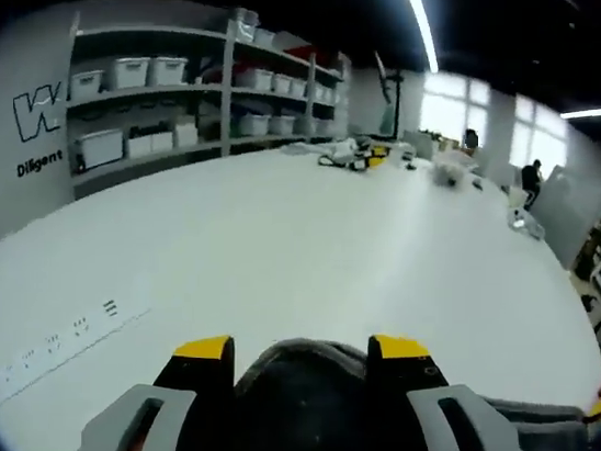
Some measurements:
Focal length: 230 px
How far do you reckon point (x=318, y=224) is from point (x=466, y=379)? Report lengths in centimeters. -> Just about 29.4 cm.
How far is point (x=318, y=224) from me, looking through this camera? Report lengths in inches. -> 14.3 in.
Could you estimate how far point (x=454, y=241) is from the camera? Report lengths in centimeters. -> The depth is 33.3 cm.
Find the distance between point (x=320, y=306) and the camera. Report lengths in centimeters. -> Close to 20.5 cm.
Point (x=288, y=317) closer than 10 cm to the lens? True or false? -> false
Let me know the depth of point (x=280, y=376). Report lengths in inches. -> I'd estimate 4.4 in.
